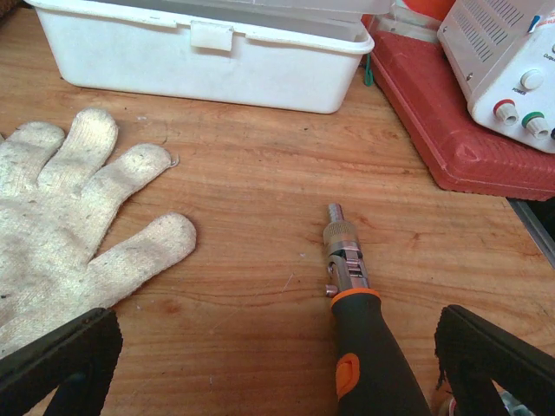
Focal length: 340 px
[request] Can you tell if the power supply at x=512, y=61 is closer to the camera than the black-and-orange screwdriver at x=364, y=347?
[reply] No.
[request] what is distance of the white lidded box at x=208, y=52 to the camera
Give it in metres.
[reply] 0.27 m from the camera.
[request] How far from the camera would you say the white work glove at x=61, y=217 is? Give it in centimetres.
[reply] Close to 19 cm.
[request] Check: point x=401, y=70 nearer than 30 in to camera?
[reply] Yes.
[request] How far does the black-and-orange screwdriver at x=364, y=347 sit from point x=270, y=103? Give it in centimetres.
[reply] That's roughly 23 cm.
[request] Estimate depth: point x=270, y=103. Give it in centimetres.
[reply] Roughly 31 cm from the viewpoint.
